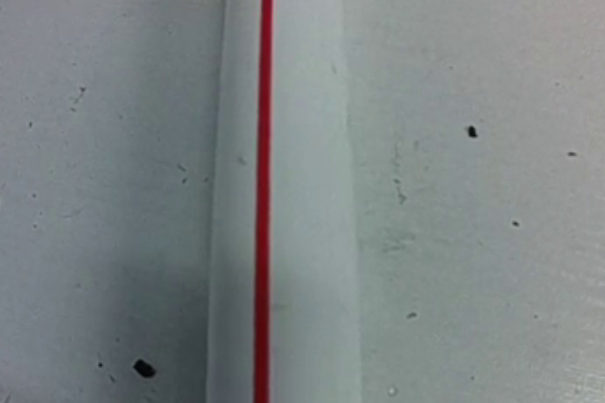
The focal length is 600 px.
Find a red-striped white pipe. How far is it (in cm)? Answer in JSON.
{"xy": [283, 330], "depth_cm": 9.9}
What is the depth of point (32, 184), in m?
0.140
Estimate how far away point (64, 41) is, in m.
0.154
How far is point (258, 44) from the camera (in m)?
0.123
